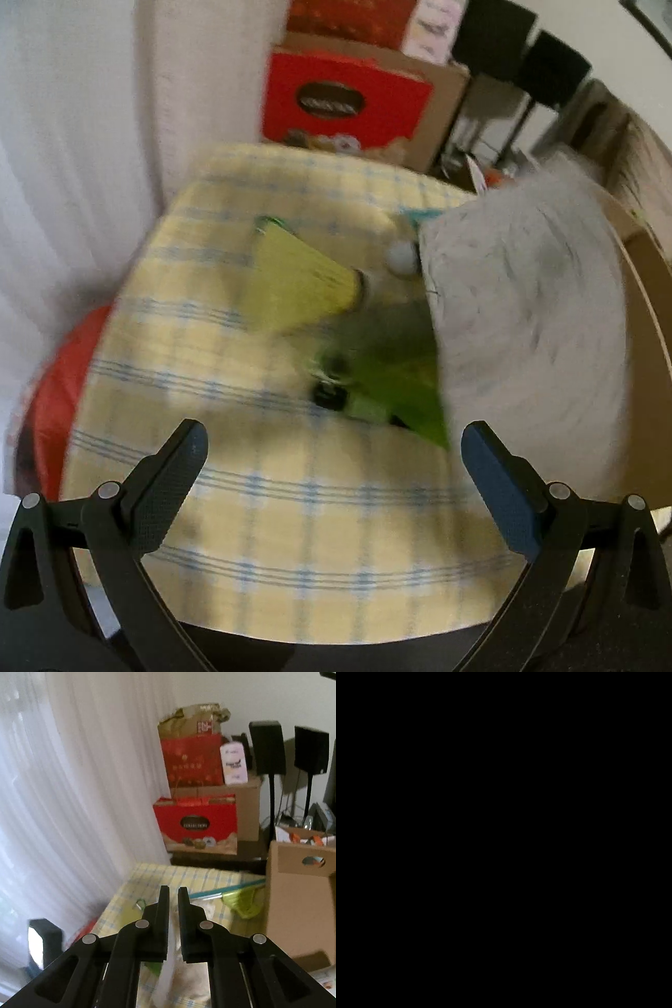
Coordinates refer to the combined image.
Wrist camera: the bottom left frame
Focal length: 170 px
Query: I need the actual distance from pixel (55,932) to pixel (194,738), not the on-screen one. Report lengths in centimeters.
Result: My estimate is 66.4 centimeters.
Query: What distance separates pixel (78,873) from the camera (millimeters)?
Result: Looks like 472 millimeters.
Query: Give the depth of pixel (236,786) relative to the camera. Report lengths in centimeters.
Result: Around 59.8 centimeters.
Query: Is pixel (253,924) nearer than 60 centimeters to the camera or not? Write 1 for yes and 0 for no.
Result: 1
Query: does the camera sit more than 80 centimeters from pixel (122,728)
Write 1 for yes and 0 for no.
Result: 0
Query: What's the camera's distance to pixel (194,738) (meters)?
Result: I'd say 0.550 meters.
